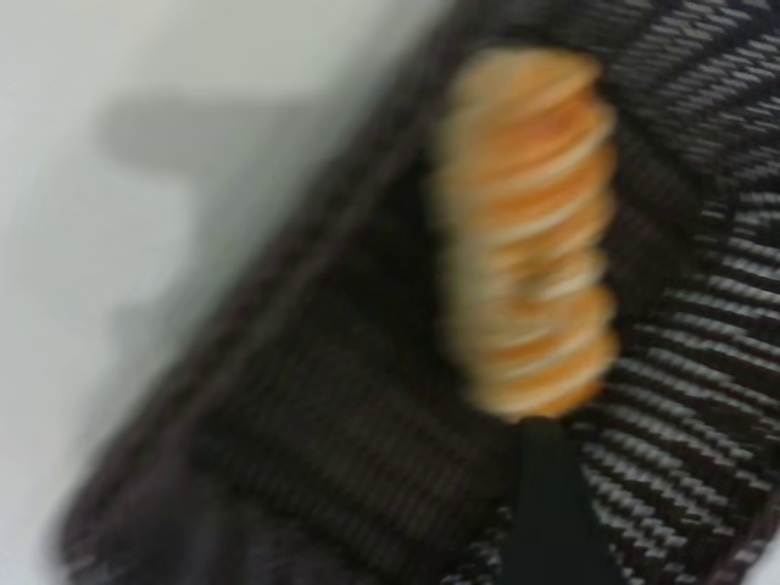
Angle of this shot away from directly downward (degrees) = 13
